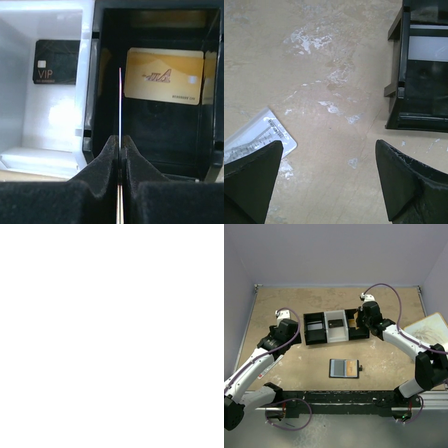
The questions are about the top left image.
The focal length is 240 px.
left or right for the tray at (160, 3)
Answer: right
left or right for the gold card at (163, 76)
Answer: right
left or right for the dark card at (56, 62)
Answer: left
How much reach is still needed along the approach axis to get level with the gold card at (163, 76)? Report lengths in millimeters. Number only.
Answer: 127
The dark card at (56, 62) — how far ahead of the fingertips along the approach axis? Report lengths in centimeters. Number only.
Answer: 15.8
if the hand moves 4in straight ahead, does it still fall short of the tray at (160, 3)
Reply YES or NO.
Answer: YES
